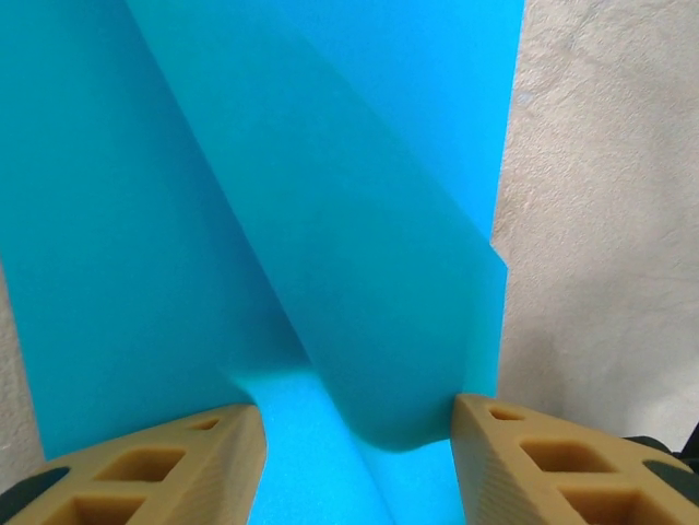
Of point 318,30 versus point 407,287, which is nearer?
point 318,30

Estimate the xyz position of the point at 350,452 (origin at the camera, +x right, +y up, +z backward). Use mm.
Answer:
(1, -49, -107)

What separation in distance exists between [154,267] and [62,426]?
32 millimetres

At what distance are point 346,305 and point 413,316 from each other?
0.018 metres

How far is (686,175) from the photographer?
0.143 m

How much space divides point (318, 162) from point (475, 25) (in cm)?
4.5

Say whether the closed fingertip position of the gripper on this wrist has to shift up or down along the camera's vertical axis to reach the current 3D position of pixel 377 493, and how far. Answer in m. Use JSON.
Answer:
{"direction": "down", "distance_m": 0.030}

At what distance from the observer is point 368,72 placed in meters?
0.081

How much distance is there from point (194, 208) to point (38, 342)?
33 millimetres

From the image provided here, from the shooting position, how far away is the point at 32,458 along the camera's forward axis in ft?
0.242

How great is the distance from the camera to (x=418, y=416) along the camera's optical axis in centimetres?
11.1

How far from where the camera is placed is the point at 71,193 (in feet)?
0.215

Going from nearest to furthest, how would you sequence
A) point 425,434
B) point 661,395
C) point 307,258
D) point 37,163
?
1. point 37,163
2. point 307,258
3. point 425,434
4. point 661,395

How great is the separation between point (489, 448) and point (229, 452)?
0.151ft

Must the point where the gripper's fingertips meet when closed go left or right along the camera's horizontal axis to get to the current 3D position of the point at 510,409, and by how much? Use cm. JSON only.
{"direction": "right", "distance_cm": 3.1}

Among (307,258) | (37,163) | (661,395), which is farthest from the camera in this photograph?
(661,395)

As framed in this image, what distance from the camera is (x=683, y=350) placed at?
0.180m

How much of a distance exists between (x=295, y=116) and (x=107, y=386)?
60mm

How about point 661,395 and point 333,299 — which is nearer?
point 333,299

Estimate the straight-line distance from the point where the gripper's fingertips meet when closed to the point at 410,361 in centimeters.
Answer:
2.1

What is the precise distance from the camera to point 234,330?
8.5cm

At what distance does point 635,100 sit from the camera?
12.0cm

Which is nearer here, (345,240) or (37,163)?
(37,163)

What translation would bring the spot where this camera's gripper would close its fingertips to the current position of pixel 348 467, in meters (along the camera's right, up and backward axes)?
(0.000, -0.019, -0.015)

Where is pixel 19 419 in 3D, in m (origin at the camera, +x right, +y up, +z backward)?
(-0.055, -0.027, -0.071)

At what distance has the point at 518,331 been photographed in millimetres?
125

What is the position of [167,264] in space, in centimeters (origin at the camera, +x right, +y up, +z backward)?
(-3.1, -0.1, -7.5)
